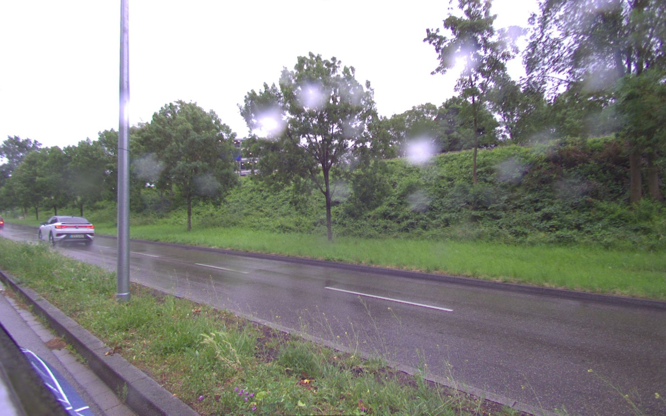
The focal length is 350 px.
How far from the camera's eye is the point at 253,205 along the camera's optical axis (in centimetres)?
3245

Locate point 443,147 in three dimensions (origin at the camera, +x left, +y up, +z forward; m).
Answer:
(-15.46, 7.66, 46.18)

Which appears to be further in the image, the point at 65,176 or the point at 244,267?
the point at 65,176

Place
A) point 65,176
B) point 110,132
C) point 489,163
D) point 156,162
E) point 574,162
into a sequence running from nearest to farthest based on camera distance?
point 574,162
point 489,163
point 156,162
point 110,132
point 65,176

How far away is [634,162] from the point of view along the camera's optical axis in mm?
14408

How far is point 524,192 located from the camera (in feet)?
59.0

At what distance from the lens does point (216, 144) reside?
2762cm

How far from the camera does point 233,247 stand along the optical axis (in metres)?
16.2

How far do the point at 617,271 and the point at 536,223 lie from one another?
6.25 metres

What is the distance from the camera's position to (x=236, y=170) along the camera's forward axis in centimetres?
2715

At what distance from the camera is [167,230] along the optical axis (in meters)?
29.5

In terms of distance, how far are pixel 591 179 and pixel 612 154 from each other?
3609 mm

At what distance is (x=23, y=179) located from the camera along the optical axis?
5391cm

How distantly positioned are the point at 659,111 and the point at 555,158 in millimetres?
11272

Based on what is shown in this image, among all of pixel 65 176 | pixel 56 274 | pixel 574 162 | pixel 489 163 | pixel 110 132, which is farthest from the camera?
pixel 65 176

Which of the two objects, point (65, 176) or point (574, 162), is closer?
point (574, 162)

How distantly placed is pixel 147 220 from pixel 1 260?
30.9m

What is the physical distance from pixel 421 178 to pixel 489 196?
603 centimetres

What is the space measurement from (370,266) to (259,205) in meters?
22.3

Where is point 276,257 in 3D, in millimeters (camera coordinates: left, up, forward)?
(2046, -1969, 13766)

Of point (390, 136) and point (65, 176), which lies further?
point (65, 176)

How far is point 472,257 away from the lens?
1127 cm

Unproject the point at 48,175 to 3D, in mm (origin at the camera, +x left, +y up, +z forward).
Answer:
(36702, 3975, 45444)
